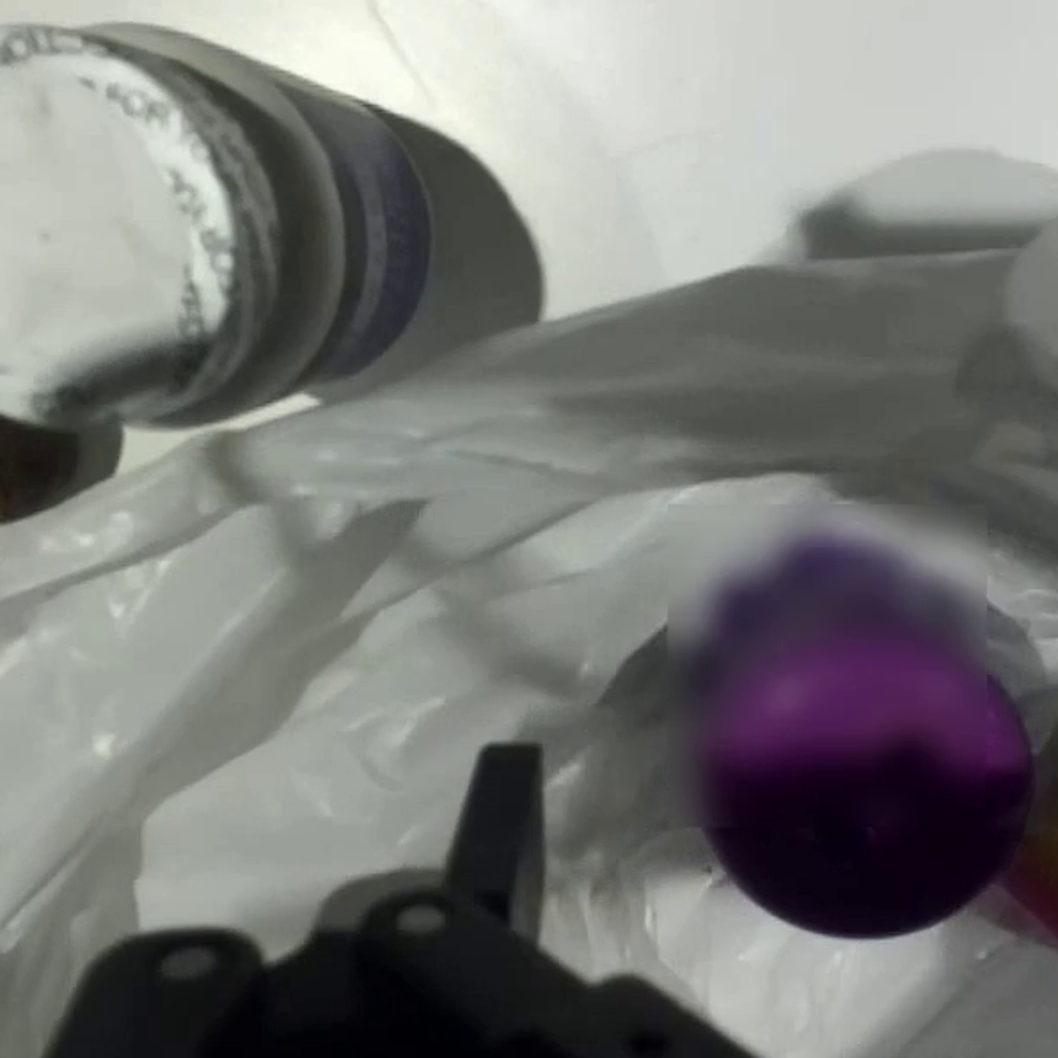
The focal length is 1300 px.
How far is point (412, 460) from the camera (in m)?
0.162
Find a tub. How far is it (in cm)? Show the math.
Location: (865, 790)
Endpoints: (697, 809), (990, 672)
Size in the image = sqrt((990 - 697)**2 + (809 - 672)**2) = 323 px
Physical size ~ 4.3 cm
Depth = focal length * physical size / size in the image = 1300 * 4.3 / 323 = 17.3 cm
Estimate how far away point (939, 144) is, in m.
0.204
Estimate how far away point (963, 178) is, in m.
0.205
